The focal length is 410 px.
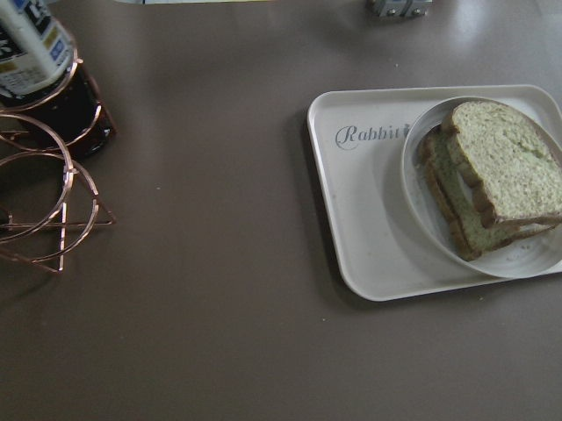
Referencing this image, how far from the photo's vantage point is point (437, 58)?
0.48m

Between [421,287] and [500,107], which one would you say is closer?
[421,287]

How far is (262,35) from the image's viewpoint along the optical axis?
0.45 meters

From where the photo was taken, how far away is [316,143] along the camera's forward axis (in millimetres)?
413

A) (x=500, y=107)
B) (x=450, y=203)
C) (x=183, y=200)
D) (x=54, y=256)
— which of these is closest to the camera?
(x=54, y=256)

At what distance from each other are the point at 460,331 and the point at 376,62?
30.1cm

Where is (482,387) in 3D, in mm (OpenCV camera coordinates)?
(187, 162, 378)

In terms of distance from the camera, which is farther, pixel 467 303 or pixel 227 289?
pixel 467 303

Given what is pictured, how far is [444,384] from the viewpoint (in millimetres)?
372

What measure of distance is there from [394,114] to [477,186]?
122 mm

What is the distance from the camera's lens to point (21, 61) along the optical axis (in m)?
0.26

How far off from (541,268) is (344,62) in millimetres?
303

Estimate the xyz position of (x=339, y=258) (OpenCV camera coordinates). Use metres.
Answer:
(0.054, 0.042, 0.382)

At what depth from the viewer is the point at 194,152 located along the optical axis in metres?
0.39

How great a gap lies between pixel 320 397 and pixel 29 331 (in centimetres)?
24.5

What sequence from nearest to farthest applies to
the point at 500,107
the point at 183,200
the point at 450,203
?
the point at 183,200, the point at 450,203, the point at 500,107

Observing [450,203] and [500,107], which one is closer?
[450,203]

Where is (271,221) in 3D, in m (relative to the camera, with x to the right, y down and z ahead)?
(-0.009, 0.008, 0.387)

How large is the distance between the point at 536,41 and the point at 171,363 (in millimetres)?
573

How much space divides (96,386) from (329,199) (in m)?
0.26

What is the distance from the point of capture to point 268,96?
426 mm

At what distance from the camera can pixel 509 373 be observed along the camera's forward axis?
0.39 metres

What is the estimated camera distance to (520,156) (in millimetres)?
406
